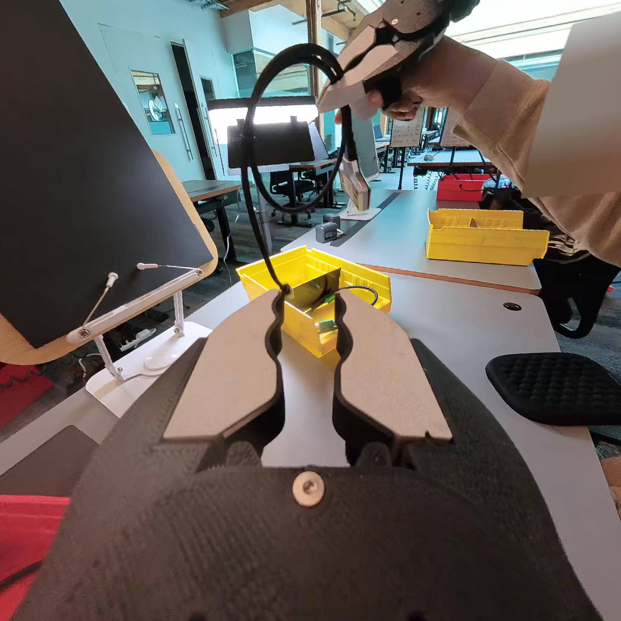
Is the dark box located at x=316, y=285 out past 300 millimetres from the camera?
yes
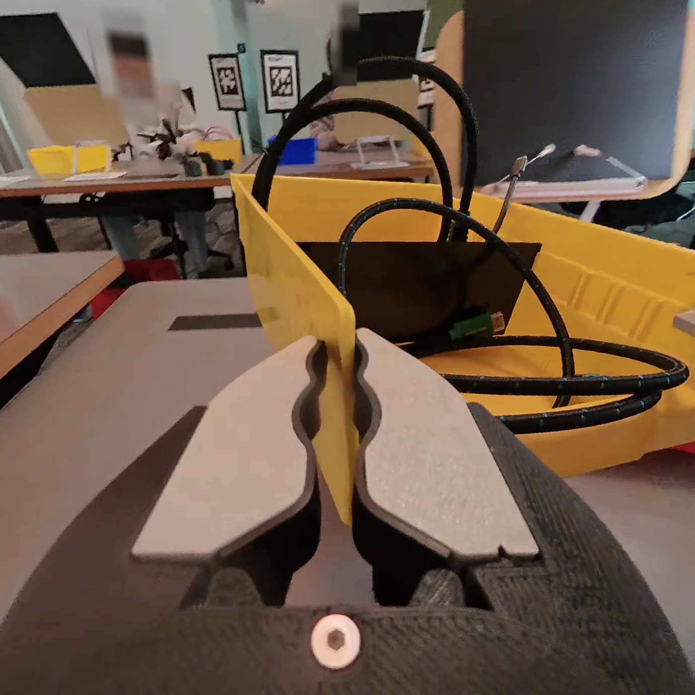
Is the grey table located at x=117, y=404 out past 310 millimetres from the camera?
yes
